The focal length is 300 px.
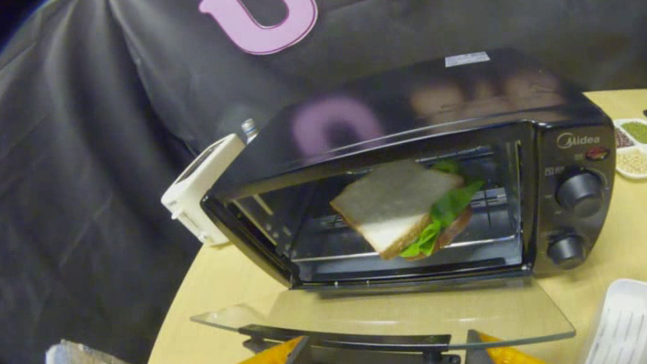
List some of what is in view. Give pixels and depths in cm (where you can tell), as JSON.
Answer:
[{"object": "sandwich", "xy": [400, 208], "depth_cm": 24.7}, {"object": "toaster oven", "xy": [421, 177], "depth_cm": 26.6}, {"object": "lowered glass door", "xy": [386, 317]}]

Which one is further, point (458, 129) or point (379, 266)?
point (379, 266)

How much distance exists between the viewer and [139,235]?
29.38 inches

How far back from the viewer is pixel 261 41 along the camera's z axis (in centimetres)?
63.2

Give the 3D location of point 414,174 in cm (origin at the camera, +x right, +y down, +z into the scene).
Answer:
(8.6, -1.0, 27.5)

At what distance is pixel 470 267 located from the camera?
0.778 ft

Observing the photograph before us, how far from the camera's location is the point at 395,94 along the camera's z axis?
0.253 metres

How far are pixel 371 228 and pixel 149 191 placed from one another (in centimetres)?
81.6

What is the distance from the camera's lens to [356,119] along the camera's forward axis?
238mm

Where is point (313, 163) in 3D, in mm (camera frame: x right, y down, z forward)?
(-7, -15, 204)

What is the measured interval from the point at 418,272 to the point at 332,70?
1.818ft

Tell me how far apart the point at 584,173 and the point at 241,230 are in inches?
11.25

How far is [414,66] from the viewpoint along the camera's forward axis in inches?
12.82

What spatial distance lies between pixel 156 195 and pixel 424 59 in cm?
84.3

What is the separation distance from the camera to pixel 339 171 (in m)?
0.200

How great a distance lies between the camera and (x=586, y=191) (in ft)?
0.417

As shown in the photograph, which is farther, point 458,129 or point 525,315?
point 525,315

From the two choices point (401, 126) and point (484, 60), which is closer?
point (401, 126)
